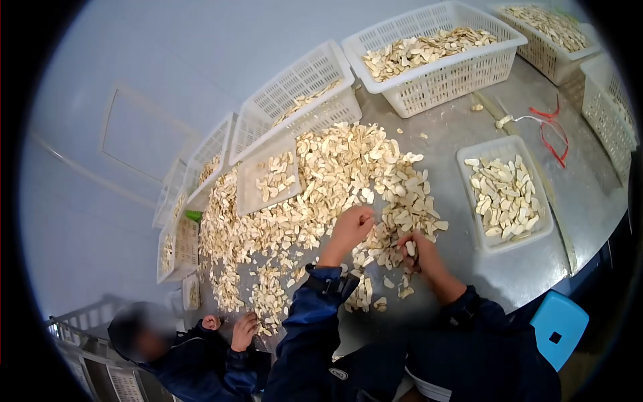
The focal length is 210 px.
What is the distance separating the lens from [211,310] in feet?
2.641

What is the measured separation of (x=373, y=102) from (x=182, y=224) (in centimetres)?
125.8

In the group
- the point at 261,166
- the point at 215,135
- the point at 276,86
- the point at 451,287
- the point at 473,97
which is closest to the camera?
the point at 451,287

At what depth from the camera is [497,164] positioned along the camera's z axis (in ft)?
1.241

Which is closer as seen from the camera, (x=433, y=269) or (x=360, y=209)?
(x=433, y=269)

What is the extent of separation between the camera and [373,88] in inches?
17.57

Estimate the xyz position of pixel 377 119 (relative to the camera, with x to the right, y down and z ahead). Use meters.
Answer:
(0.151, -0.267, 0.643)

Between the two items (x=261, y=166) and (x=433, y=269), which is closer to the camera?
(x=433, y=269)

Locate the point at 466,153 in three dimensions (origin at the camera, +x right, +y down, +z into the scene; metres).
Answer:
(0.340, -0.115, 0.431)

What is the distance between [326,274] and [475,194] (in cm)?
37.2

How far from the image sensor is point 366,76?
0.474 metres

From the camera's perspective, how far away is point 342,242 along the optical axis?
421 mm

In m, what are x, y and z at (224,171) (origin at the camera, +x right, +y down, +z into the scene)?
(-0.477, -0.120, 0.812)

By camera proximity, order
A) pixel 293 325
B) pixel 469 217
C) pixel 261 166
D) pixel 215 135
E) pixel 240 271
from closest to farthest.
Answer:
pixel 293 325 < pixel 469 217 < pixel 261 166 < pixel 240 271 < pixel 215 135

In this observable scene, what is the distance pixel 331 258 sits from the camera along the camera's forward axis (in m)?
0.410

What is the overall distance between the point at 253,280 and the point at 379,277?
0.489 metres

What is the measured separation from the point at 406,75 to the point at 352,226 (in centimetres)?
38.4

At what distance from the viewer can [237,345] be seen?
531 millimetres

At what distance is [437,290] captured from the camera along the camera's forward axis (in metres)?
0.325

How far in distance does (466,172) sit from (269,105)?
91.0 cm

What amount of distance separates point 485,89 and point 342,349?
881 mm

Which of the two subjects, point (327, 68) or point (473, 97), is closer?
point (473, 97)

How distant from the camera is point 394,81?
0.429 metres
